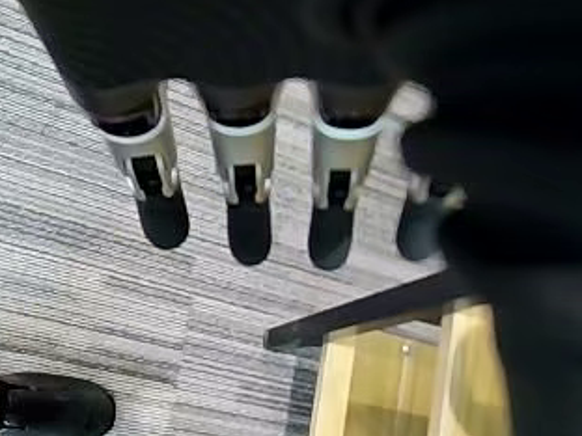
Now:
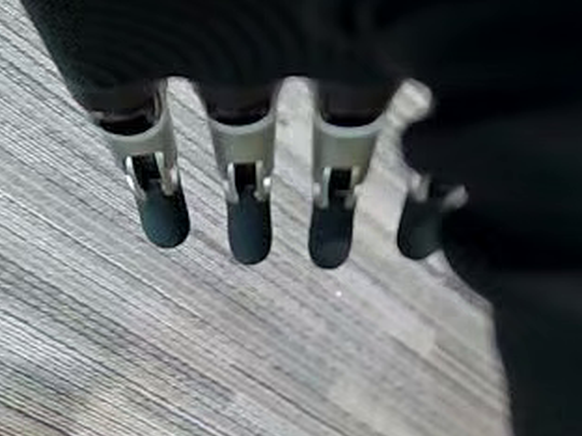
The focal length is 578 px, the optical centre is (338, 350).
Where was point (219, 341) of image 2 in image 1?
hidden
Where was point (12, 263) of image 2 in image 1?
out of view
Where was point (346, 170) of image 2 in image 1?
on the gripper
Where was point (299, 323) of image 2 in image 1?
hidden
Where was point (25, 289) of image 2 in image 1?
out of view
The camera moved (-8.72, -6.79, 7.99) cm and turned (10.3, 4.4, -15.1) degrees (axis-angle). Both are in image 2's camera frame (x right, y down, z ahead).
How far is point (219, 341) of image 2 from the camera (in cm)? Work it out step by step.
Match in image 1: hidden, so can't triangulate
Depth ≈ 51.3 cm
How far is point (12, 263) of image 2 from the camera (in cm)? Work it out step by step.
Match in image 1: out of view, so can't triangulate
Depth ≈ 44.2 cm
